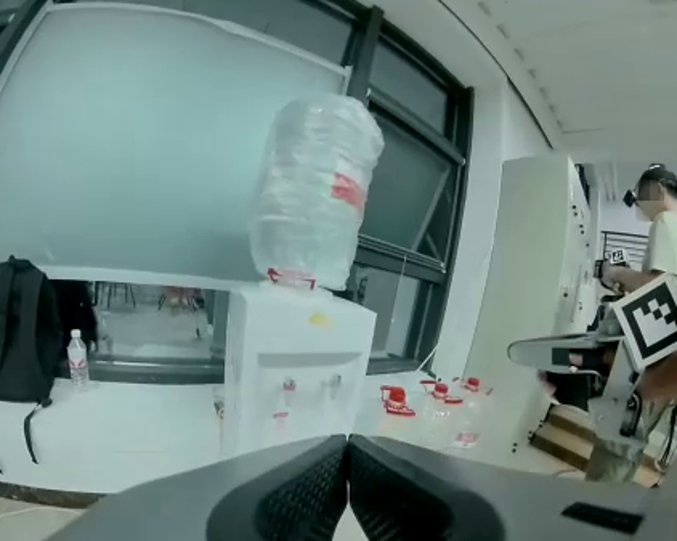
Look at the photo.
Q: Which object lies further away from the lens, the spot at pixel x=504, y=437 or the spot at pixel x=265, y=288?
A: The spot at pixel x=504, y=437.
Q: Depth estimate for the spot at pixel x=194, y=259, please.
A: ~91.4 cm.
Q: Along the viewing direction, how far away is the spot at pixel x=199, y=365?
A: ~90.0 cm.
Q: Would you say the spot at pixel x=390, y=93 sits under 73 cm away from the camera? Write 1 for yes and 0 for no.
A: 0
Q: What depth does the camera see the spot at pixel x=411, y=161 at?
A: ~144.6 cm.
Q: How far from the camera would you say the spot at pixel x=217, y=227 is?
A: ~95.2 cm.
